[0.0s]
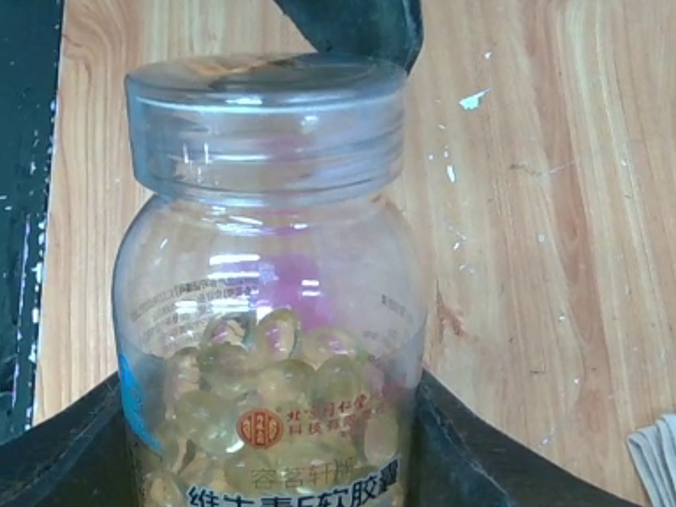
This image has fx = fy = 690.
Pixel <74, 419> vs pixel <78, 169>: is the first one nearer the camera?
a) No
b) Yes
b)
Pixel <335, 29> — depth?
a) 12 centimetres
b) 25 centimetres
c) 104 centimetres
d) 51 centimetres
a)
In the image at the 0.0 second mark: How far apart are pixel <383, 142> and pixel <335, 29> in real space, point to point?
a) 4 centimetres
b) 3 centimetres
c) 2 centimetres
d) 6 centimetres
a)
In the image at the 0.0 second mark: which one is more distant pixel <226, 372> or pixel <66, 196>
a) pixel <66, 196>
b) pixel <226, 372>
a)
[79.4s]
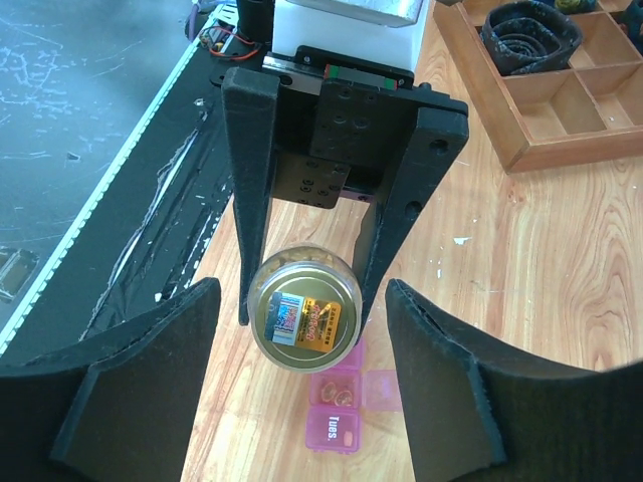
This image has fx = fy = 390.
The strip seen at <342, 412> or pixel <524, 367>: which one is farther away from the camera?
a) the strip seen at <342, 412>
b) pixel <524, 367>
a)
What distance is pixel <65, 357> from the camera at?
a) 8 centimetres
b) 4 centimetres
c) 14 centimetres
a)
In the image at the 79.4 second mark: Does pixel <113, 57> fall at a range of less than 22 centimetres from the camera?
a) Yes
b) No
b)
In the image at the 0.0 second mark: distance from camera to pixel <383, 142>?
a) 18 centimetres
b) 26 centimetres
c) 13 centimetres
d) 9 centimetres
d)
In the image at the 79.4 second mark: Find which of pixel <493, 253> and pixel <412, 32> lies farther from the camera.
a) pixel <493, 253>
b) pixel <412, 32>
a)
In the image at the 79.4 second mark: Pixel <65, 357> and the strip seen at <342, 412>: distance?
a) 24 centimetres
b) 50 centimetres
a)
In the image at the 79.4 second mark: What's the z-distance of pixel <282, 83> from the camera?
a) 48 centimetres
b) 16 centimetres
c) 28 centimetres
b)
